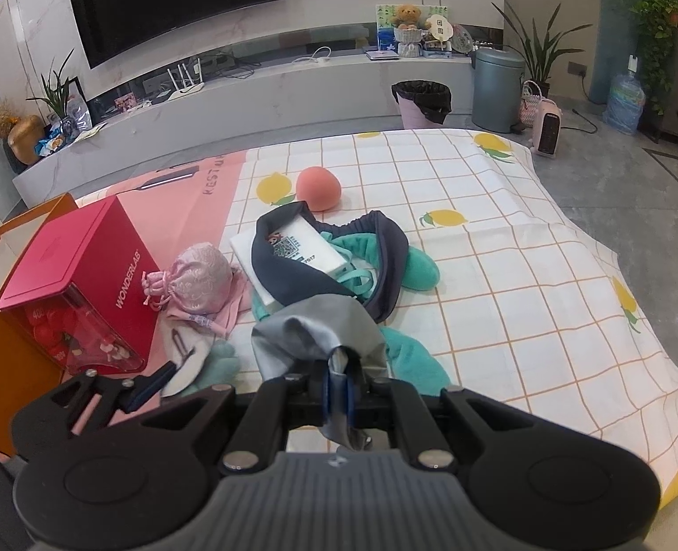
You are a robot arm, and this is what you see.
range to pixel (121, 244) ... 253 millimeters
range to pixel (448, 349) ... 245 millimeters
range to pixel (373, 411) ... 88 millimeters
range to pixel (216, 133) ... 1562 millimeters
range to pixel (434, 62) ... 1330 millimeters
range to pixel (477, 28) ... 1368 millimeters
